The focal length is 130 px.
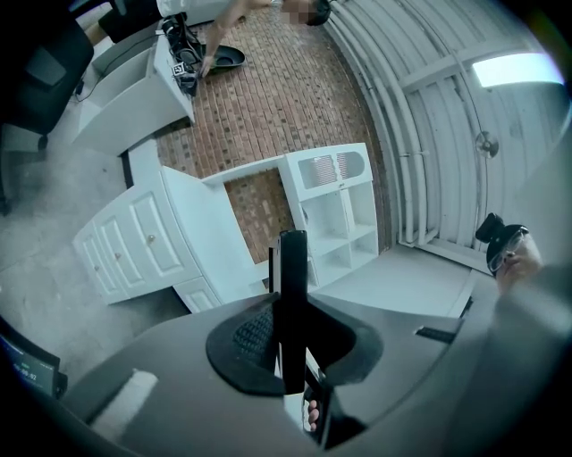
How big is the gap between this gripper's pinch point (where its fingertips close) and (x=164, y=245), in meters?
0.513

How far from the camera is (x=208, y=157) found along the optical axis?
91.5cm

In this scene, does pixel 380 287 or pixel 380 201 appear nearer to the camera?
pixel 380 287

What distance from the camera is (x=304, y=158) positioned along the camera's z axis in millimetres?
787

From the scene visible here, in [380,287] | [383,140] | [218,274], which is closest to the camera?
[218,274]

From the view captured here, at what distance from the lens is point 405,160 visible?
1063 mm

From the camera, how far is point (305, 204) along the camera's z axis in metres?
1.123

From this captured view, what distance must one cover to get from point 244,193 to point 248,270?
0.621 m

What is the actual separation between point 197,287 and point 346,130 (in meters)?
1.693

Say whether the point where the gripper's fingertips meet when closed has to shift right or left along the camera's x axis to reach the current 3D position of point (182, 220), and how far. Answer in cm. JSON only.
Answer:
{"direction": "left", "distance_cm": 36.4}

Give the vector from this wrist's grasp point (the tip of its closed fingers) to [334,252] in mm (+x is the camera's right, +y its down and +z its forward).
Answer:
(453, 204, 1198)

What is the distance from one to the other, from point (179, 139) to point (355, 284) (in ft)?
6.935

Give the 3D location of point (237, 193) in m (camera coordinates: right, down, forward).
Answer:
(-0.411, -0.268, 1.030)

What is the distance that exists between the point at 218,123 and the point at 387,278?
2.156m

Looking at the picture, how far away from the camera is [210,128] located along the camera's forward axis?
2.827ft

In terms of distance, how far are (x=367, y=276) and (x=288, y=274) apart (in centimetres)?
160.8

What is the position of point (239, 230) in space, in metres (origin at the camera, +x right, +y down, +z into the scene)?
(-0.378, 0.032, 1.018)

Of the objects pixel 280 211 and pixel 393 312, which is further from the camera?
pixel 280 211

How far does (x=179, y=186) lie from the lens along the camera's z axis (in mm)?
415

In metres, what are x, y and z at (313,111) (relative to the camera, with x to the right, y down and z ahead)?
(0.230, -1.087, 1.035)

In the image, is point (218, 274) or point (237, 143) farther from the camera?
point (237, 143)

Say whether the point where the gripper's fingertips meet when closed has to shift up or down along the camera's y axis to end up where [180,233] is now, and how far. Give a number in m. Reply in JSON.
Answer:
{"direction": "up", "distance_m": 0.030}

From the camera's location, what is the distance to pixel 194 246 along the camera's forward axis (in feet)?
1.357

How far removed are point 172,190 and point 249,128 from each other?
0.900 meters

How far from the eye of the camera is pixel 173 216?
0.368 m

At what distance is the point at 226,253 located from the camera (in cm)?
73.2

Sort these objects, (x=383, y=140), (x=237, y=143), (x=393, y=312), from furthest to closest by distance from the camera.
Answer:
(x=383, y=140) > (x=237, y=143) > (x=393, y=312)
